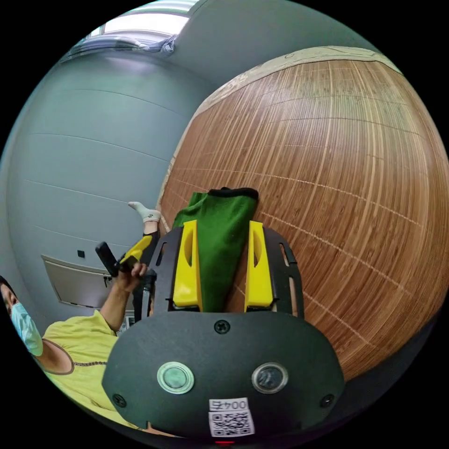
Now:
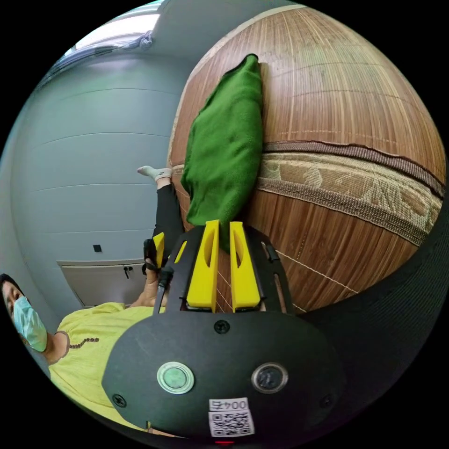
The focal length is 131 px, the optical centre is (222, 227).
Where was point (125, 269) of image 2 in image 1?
[104, 278]
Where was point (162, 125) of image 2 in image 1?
[164, 148]
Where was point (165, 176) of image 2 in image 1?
[153, 220]
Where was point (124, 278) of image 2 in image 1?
[102, 285]
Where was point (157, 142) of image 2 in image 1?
[156, 165]
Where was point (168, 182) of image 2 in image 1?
[155, 228]
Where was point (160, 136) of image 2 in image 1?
[160, 160]
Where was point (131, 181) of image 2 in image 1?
[123, 199]
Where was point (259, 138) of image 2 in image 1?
hidden
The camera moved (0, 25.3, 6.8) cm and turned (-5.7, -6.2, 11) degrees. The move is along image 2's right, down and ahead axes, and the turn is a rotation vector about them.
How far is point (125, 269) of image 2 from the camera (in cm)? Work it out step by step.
In image 1: (104, 278)
Lens distortion: too large to triangulate
Depth ≈ 131.5 cm
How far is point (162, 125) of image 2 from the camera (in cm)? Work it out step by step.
In image 1: (164, 148)
Lens distortion: too large to triangulate
Depth ≈ 96.9 cm
